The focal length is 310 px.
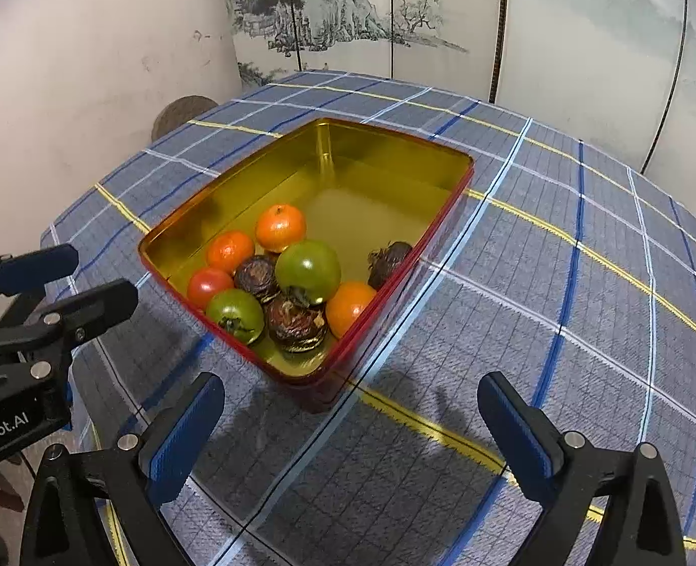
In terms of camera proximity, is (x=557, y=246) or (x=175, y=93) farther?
(x=175, y=93)

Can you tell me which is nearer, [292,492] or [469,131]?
[292,492]

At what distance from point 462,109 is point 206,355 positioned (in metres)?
0.51

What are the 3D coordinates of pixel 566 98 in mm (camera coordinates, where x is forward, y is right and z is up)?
(559, 580, 494)

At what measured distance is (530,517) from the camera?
11.2 cm

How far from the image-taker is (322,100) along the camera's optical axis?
1.551ft

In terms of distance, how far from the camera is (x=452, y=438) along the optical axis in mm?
148

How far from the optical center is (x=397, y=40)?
877mm

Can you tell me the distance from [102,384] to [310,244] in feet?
0.64

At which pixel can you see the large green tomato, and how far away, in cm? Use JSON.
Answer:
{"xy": [308, 271], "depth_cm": 16.3}

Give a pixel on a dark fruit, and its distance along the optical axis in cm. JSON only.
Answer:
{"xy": [297, 322], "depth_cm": 17.6}

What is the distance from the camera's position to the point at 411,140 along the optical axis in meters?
0.27

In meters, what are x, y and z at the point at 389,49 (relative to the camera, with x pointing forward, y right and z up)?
(0.930, 0.158, 0.896)

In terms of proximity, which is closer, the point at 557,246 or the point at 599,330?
the point at 599,330

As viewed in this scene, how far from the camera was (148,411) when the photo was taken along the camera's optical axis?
16.2 cm

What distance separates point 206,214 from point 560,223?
33.4 centimetres

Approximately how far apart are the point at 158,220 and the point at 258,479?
27.7cm

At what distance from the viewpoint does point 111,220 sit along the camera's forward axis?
303 mm

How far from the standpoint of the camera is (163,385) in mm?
175
